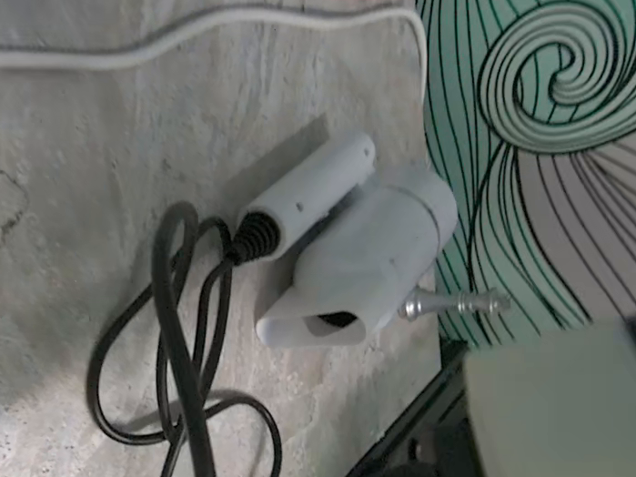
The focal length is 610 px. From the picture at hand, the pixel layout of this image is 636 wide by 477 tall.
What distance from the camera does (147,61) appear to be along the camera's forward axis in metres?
0.310

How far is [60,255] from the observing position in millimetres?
254

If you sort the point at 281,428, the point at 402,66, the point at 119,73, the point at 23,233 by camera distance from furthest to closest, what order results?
the point at 402,66
the point at 281,428
the point at 119,73
the point at 23,233

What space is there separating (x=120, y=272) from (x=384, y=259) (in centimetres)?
16.5

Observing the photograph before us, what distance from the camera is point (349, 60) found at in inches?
19.67

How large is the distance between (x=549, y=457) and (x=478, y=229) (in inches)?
24.14

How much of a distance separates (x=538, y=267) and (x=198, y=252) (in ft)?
1.412

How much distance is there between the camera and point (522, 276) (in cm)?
68.8

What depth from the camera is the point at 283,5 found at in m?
0.423

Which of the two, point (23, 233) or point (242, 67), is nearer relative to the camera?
point (23, 233)

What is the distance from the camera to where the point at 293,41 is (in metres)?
0.434

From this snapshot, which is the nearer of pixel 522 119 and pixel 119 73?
pixel 119 73

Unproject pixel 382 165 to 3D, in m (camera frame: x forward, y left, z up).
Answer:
(0.549, -0.043, 0.051)

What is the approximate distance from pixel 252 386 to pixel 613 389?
30.2 centimetres

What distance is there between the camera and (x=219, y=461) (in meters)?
0.350

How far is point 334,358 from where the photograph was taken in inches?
18.60

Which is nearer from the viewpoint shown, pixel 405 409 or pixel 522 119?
pixel 405 409

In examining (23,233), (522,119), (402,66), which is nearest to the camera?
(23,233)

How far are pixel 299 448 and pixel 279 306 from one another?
0.105m

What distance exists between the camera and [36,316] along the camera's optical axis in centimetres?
24.0

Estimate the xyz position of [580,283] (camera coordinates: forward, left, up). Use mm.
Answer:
(670, -222, -46)

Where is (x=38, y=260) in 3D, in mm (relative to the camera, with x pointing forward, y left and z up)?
(243, 117, -7)
